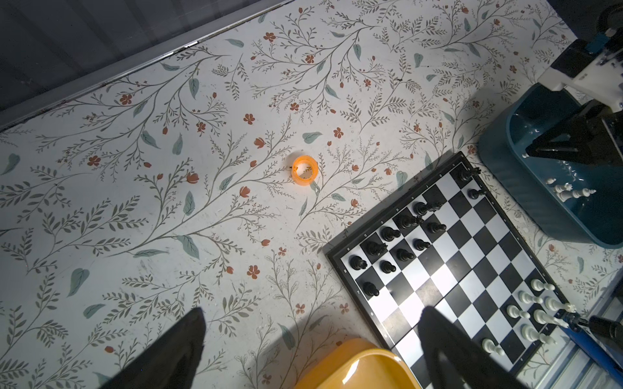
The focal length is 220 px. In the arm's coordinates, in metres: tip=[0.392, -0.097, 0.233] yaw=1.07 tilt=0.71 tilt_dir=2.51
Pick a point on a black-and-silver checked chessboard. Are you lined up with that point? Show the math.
Black-and-silver checked chessboard: pixel (468, 276)
Where the gripper would land, going straight down: (292, 272)
Offset right in the image ≈ 0.261 m
Offset up in the image ≈ -0.010 m
Image right, in the arm's axes = (cos(yaw), sin(yaw)) = (cos(1.07), sin(1.07)) = (0.480, 0.877)
Image up, in the arm's axes = (-sin(yaw), cos(yaw)) = (-0.877, 0.480)
Move = offset right × image right + offset up × image up = 0.261 × (0.480, 0.877) + (-0.010) × (-0.877, 0.480) = (0.134, 0.224) m
New position = tip + move = (0.392, -0.097) + (0.134, 0.224) = (0.526, 0.127) m
Length of the move = √(0.134² + 0.224²) = 0.261 m
Lined up (within 0.02 m)? 0.261 ≥ 0.02, so no
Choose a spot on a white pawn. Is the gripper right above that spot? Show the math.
White pawn: pixel (490, 345)
Where the gripper would land, going straight down: (292, 272)
Offset right in the image ≈ 0.275 m
Offset up in the image ≈ -0.094 m
Image right, in the arm's axes = (cos(yaw), sin(yaw)) = (cos(1.07), sin(1.07)) = (0.480, 0.877)
Image up, in the arm's axes = (-sin(yaw), cos(yaw)) = (-0.877, 0.480)
Move = offset right × image right + offset up × image up = 0.275 × (0.480, 0.877) + (-0.094) × (-0.877, 0.480) = (0.214, 0.196) m
New position = tip + move = (0.392, -0.097) + (0.214, 0.196) = (0.606, 0.099) m
Length of the move = √(0.214² + 0.196²) = 0.290 m
Lined up (within 0.02 m)? 0.290 ≥ 0.02, so no
